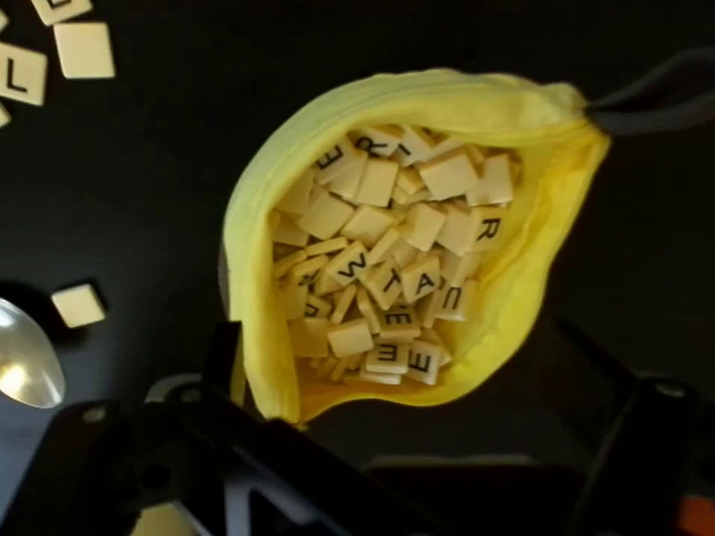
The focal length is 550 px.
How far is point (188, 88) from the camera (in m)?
0.21
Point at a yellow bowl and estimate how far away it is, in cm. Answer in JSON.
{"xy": [249, 224], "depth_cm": 18.5}
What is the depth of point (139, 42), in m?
0.20
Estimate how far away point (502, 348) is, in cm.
24.4
